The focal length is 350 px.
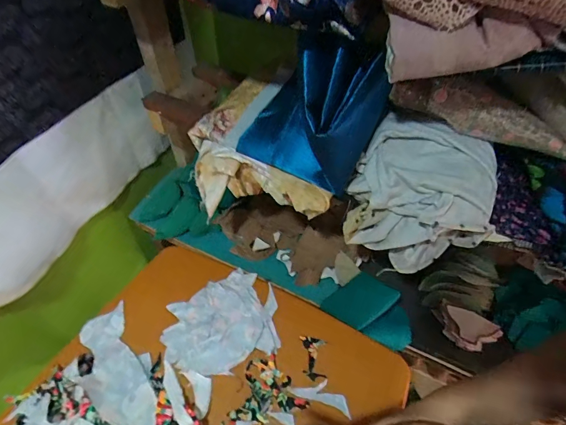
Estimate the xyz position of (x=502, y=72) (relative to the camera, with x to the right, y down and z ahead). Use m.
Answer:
(0.224, -0.143, 0.359)

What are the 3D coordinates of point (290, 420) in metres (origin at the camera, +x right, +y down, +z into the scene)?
(0.011, 0.280, 0.474)

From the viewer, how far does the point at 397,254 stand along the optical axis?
0.533 m

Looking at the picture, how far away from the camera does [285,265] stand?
0.741 m

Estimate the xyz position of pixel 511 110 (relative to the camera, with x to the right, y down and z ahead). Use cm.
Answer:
(28.3, -12.6, 43.5)

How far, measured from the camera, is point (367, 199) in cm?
52.5

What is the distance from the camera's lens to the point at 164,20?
0.681m

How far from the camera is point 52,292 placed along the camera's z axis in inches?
31.17

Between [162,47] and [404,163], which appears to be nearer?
[404,163]

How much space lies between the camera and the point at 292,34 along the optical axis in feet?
1.415

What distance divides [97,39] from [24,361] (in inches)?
27.91

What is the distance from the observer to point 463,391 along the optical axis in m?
0.319

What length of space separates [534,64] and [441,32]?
9.8 cm

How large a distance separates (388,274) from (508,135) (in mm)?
346

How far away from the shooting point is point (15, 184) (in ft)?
2.009

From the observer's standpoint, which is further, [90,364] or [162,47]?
[162,47]

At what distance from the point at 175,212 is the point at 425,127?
1.921 ft

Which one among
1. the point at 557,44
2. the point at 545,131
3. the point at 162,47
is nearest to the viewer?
the point at 557,44

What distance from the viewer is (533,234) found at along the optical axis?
1.475ft

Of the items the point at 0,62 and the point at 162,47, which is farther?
the point at 162,47

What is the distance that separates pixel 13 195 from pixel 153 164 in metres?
0.342

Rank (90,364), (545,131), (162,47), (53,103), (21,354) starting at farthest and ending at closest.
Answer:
(21,354)
(162,47)
(53,103)
(90,364)
(545,131)

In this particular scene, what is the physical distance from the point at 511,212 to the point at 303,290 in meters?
0.399
